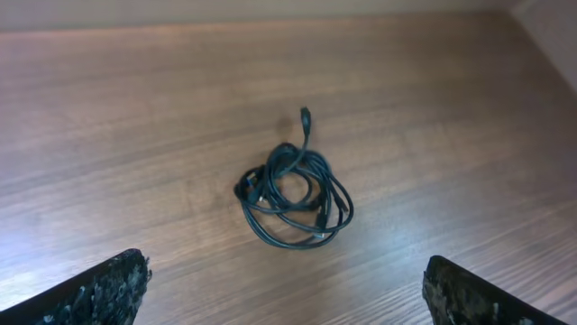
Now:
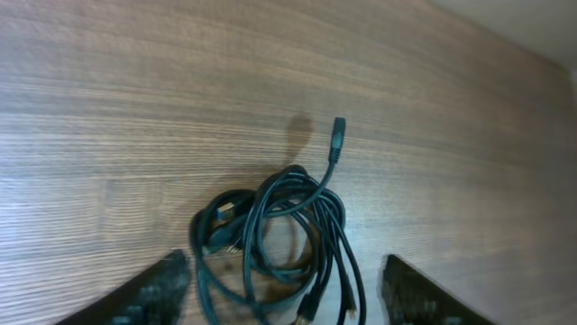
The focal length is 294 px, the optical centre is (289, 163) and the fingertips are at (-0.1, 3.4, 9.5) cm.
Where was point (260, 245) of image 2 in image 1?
[279, 193]
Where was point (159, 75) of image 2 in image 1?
[194, 123]
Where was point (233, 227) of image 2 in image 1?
[259, 187]
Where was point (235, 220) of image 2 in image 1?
[259, 183]
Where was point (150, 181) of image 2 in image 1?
[207, 176]
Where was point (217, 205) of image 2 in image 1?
[245, 176]
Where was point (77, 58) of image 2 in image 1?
[153, 129]
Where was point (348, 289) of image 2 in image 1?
[345, 205]
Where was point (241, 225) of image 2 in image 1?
[263, 185]
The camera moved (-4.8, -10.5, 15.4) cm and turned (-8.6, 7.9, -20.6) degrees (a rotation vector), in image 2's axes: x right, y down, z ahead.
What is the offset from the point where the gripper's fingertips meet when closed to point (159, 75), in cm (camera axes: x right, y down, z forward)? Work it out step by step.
Same point in image 1: (194, 123)
Lens distortion: small
With the camera's turn undone = (194, 123) rotated by (8.6, -7.9, 20.6) degrees = (173, 32)
Parallax in y = 32 - 75 = -43 px
Pixels from centre = 32 - 163 = -131 px
Depth = (focal length · move down - pixels from centre · move ahead) / parallax = (294 · (-10.5) - (-131) · 15.4) / (-43) = (-3087 - (-2017.4)) / (-43) = -1069.6 / (-43) = 24.9 cm
Right of the camera = (x - centre x) · depth / focal length = (159 - 289) · 24.9 / 294 = -11.0 cm
Down from the camera = (y - centre y) · depth / focal length = (75 - 163) · 24.9 / 294 = -7.5 cm
Offset = (right, down, depth) - fingertips = (-11.0, -7.5, 24.9) - (-0.1, 3.4, 9.5) = (-10.9, -10.9, 15.4) cm
If I closed now, would that point be between the fingertips? no
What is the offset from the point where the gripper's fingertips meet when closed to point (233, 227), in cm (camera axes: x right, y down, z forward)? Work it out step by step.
Same point in image 1: (259, 187)
Lens distortion: small
With the camera's turn undone = (259, 187) rotated by (8.6, -7.9, 20.6) degrees = (219, 124)
Parallax in y = 124 - 227 = -103 px
Pixels from centre = 124 - 163 = -39 px
Depth = (focal length · move down - pixels from centre · move ahead) / parallax = (294 · (-10.5) - (-39) · 15.4) / (-103) = (-3087 - (-600.6)) / (-103) = -2486.4 / (-103) = 24.1 cm
Right of the camera = (x - centre x) · depth / focal length = (233 - 289) · 24.1 / 294 = -4.6 cm
Down from the camera = (y - centre y) · depth / focal length = (227 - 163) · 24.1 / 294 = 5.2 cm
Offset = (right, down, depth) - fingertips = (-4.6, 5.2, 24.1) - (-0.1, 3.4, 9.5) = (-4.5, 1.8, 14.6) cm
If I closed now, would that point be between the fingertips? no
